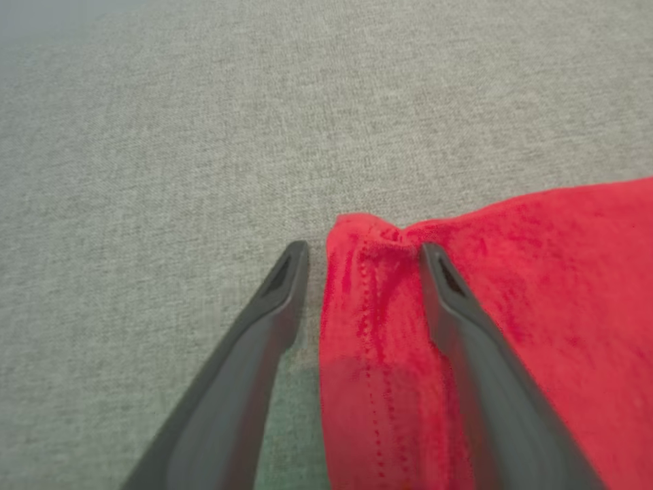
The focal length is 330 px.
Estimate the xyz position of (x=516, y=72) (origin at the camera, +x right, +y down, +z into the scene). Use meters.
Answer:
(0.077, -0.070, 0.126)

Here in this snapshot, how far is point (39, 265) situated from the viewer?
0.120m

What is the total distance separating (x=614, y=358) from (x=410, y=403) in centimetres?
5.3

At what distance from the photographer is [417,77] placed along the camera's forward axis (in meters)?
0.131

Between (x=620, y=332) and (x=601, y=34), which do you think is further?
(x=601, y=34)

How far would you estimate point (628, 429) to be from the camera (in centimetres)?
7.3

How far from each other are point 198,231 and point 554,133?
0.130m

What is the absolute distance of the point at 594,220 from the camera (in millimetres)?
92

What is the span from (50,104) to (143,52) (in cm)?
4.9

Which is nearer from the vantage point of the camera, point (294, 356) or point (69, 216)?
point (294, 356)

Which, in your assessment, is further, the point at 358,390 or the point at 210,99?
the point at 210,99

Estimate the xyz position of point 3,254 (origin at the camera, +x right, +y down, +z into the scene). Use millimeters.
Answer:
(-118, 4, 125)

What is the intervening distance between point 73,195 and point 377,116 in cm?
12.0

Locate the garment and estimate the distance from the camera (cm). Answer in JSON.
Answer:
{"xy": [596, 305], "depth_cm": 8.3}

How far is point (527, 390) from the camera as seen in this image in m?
0.058

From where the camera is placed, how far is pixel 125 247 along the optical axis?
117 millimetres

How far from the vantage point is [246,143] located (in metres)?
0.128

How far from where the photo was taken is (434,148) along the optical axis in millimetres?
115
